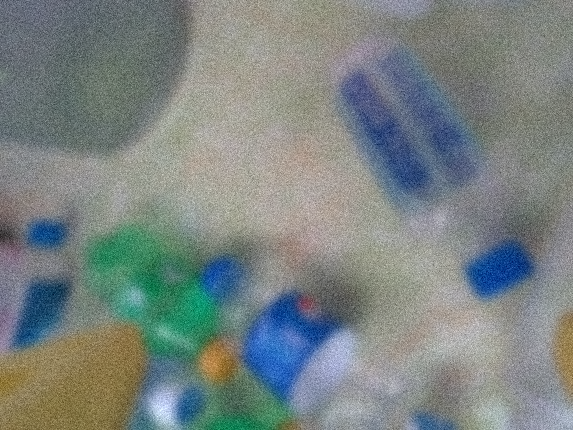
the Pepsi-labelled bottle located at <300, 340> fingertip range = 148 millimetres
